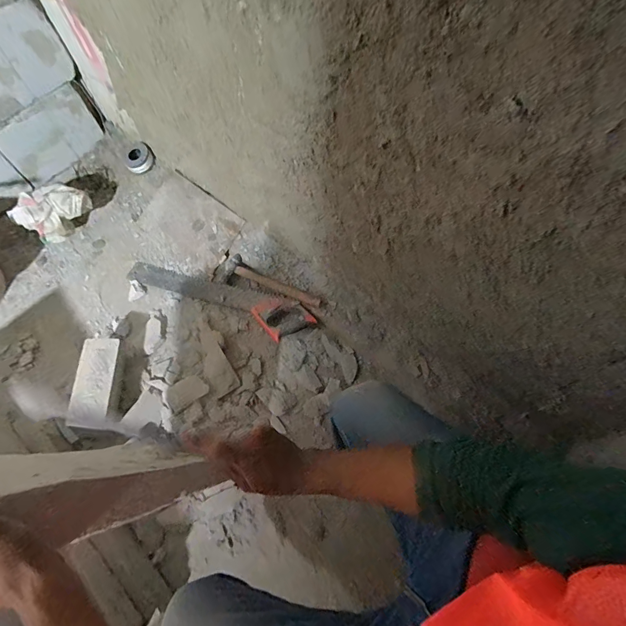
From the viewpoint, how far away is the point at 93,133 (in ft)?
4.006

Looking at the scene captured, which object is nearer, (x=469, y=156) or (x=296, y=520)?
(x=469, y=156)

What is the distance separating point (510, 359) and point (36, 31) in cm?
136.9

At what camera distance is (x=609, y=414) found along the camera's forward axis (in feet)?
1.979

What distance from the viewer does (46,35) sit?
0.993 metres

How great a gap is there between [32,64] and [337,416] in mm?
1212

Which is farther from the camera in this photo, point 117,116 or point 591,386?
point 117,116

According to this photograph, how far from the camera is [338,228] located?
2.499 ft

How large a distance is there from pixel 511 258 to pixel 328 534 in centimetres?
64.8

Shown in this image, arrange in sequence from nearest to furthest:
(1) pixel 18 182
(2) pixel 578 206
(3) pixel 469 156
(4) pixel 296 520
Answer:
(2) pixel 578 206, (3) pixel 469 156, (4) pixel 296 520, (1) pixel 18 182

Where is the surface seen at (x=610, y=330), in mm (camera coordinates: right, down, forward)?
(390, 23, 496)

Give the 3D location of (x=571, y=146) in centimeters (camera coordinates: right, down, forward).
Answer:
(24.5, -15.8, 35.9)

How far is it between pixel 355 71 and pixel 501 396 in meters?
0.652

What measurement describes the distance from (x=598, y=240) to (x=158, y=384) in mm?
895

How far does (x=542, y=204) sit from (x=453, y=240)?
0.487ft

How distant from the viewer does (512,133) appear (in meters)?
0.387

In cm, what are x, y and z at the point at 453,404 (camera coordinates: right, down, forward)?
(32.0, 20.7, 85.9)

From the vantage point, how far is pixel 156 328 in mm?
1005

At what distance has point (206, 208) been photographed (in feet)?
3.573

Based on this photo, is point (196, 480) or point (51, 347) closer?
point (196, 480)

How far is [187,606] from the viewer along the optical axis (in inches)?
20.21

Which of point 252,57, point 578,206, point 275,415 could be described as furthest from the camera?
point 275,415

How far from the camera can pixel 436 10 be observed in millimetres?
352
